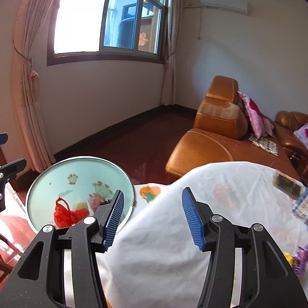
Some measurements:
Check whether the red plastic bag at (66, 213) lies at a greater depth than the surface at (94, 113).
no
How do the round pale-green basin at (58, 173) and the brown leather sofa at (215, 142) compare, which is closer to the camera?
The round pale-green basin is nearer.
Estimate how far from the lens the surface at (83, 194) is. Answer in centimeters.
The depth is 36.0 cm.
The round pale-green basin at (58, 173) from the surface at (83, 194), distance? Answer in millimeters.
I'd say 99 mm.
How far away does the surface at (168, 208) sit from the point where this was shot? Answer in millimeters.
Roughly 215 mm.
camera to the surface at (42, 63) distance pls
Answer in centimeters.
About 65.9 cm.
